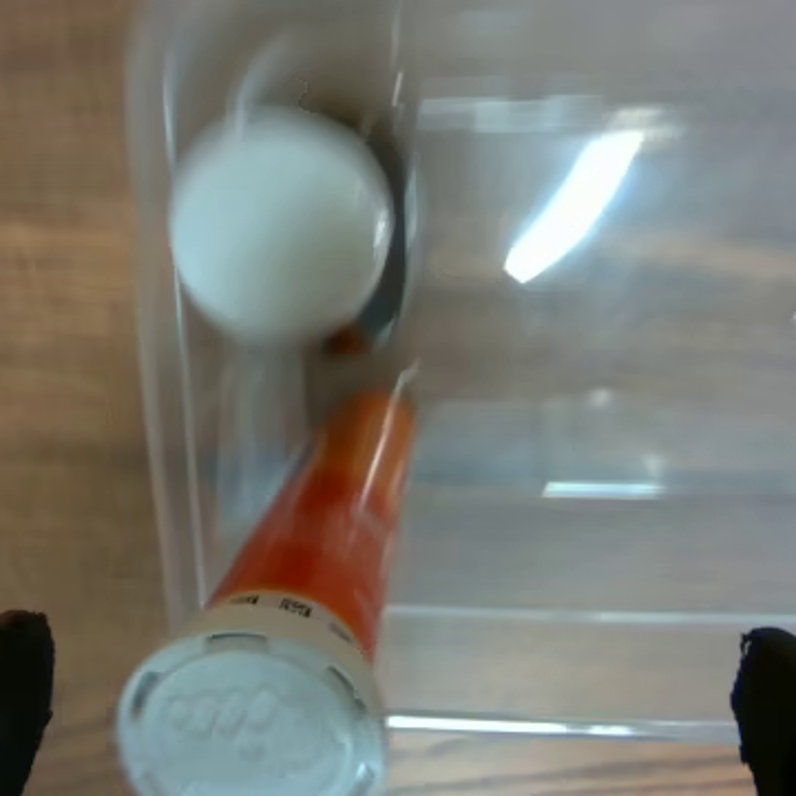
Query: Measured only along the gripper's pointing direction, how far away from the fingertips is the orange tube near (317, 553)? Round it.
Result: I'd say 2 centimeters.
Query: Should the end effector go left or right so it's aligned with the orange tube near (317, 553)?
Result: I'm going with left.
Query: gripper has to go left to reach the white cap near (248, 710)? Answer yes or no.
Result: Yes.
